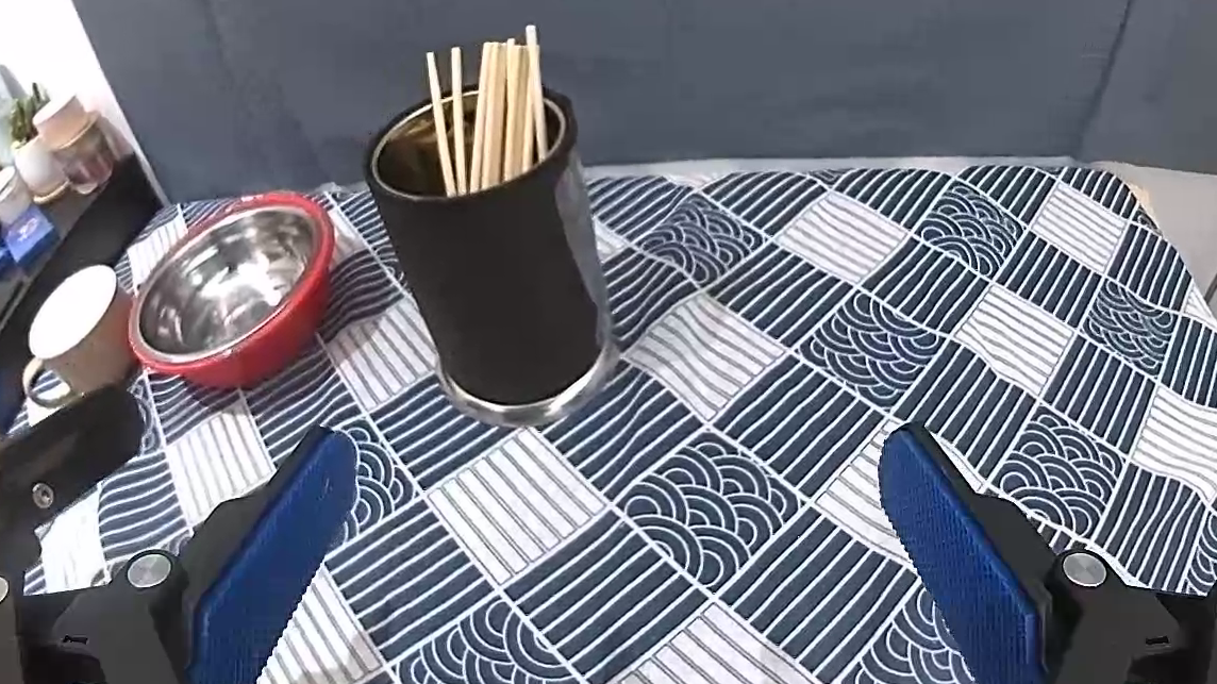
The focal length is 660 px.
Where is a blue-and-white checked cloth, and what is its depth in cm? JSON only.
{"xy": [642, 641], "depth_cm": 27.3}
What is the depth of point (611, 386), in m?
0.392
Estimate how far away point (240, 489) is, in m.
0.352
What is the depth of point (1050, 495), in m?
0.288
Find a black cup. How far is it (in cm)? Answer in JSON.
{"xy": [500, 267], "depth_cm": 30.4}
